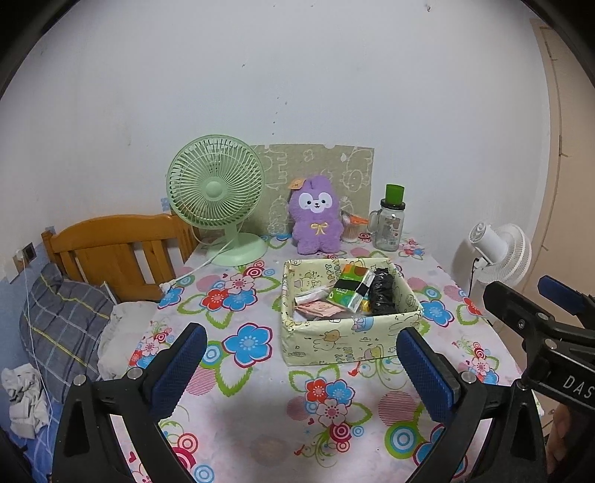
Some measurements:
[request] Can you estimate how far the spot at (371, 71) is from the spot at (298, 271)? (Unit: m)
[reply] Somewhere around 0.627 m.
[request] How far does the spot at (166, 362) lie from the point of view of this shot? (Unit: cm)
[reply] The depth is 7.4 cm.
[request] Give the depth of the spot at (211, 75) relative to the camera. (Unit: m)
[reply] It's about 0.465 m away.
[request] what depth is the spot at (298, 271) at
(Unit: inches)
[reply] About 16.0 in from the camera.
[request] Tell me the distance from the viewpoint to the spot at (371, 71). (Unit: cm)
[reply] Approximately 48.6 cm.
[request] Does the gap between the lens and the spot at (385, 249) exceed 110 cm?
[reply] No
